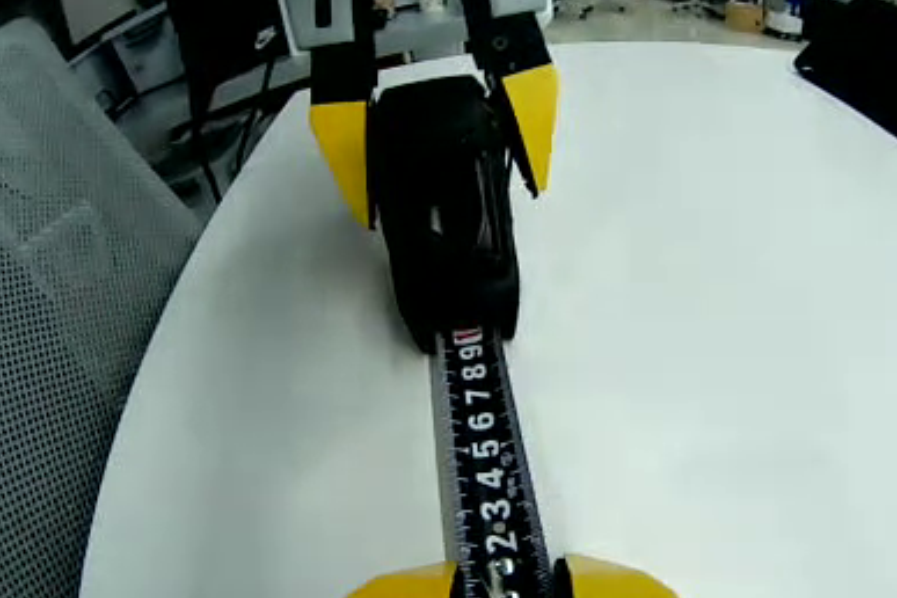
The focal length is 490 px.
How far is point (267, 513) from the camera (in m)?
0.141
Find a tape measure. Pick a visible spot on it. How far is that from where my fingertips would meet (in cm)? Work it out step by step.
Where the fingertips would meet: at (513, 557), depth ≈ 12.5 cm
Tape measure: at (506, 569), depth ≈ 11.5 cm
Ahead = object depth - fingertip depth = 11.5 - 12.5 = -1.0 cm
Right of the fingertips ≈ -0.2 cm
Down from the fingertips ≈ -0.2 cm
Total distance = √(ahead² + right² + down²) = √((-1.0)² + (-0.2)² + (-0.2)²) = 1.0 cm
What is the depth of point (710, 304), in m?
0.189
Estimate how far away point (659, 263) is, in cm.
20.9
